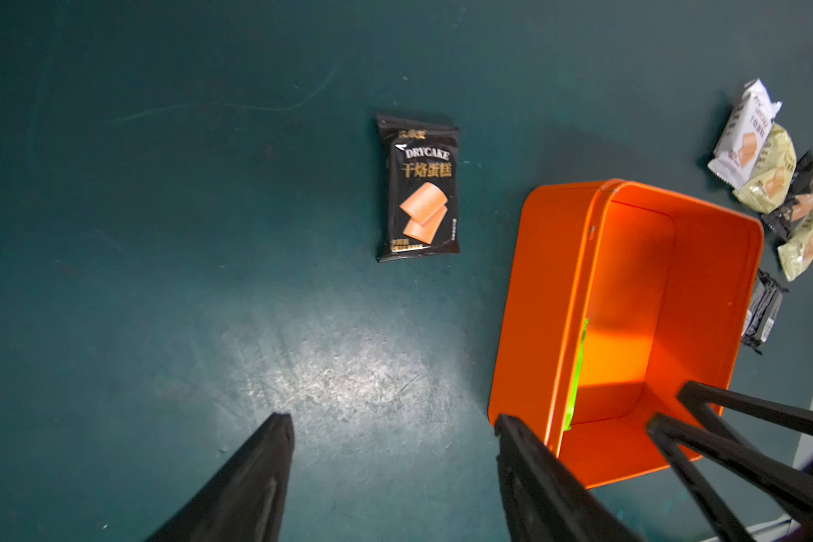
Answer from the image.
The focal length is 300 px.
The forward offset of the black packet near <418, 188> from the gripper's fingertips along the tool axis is 0.106 metres.
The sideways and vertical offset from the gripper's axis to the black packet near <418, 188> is 0.013 metres to the right and 0.047 metres up.
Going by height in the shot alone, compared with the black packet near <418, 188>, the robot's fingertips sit lower.
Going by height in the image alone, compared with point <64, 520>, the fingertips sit higher.
